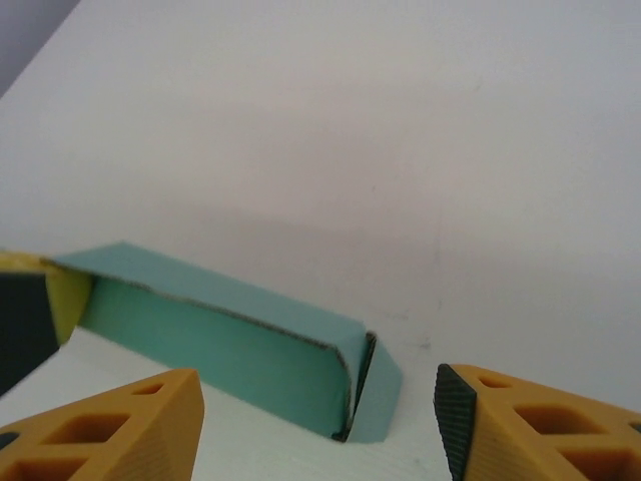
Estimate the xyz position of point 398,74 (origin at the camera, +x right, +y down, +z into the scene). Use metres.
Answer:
(0.065, -0.143, 0.337)

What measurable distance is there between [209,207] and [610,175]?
11.52 inches

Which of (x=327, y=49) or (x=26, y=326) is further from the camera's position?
(x=327, y=49)

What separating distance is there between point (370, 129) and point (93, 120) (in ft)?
0.985

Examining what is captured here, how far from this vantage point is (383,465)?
219 mm

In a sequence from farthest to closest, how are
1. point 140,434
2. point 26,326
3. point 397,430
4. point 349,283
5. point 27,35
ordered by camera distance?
point 27,35 > point 349,283 > point 397,430 > point 26,326 > point 140,434

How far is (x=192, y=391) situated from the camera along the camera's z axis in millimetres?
88

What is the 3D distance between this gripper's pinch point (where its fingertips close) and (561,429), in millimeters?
48

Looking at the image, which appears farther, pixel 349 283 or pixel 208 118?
pixel 208 118

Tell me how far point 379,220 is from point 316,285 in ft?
0.211

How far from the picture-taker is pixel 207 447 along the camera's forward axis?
9.70 inches

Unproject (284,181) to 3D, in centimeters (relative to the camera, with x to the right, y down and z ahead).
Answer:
(-3.0, -4.7, 31.8)

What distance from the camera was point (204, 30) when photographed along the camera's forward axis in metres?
0.436

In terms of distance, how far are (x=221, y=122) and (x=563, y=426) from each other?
1.165 feet

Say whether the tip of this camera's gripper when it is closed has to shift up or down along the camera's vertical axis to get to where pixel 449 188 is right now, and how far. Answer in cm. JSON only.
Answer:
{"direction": "up", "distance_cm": 7.2}

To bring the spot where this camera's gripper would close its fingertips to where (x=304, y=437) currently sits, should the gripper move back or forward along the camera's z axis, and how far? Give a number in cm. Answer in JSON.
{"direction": "forward", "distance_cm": 14.1}

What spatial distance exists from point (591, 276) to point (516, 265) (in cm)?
4.2

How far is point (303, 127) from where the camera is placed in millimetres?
338

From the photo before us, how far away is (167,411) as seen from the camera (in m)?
0.075

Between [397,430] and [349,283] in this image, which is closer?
[397,430]

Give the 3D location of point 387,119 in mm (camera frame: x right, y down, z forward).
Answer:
(53, -98, 320)

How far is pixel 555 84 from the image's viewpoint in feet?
0.966

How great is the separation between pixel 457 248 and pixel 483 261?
0.060 ft

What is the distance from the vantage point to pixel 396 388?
228 mm

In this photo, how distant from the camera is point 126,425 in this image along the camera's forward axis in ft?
0.217

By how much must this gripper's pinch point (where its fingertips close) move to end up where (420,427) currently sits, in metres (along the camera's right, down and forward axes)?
(0.055, 0.071, 0.129)

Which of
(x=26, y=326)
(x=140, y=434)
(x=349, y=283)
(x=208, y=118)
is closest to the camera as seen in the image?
(x=140, y=434)
